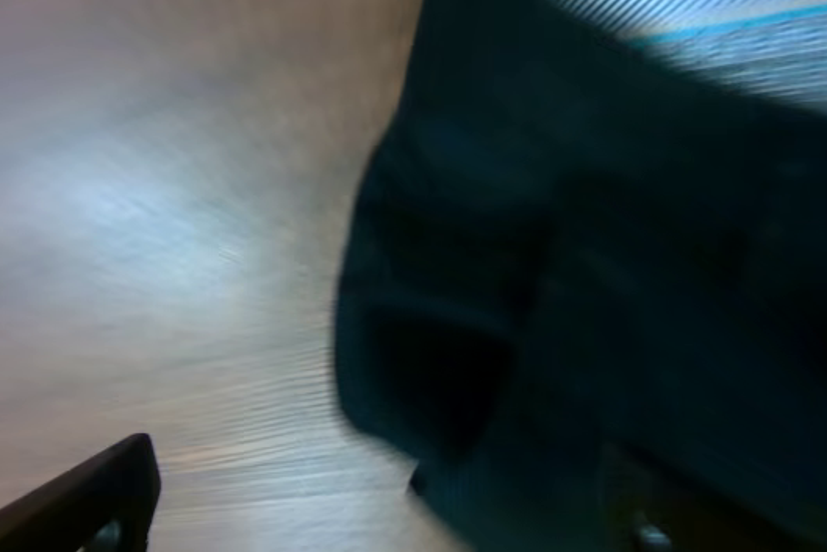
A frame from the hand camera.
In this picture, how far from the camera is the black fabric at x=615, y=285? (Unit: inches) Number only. 7
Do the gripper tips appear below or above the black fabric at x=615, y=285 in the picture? below
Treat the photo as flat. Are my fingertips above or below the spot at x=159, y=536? above
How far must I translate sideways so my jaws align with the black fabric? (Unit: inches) right 3
